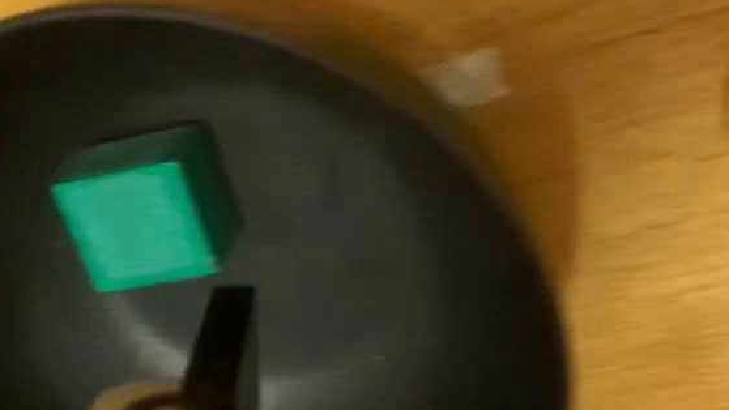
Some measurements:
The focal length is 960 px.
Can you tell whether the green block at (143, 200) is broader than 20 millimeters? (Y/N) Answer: Y
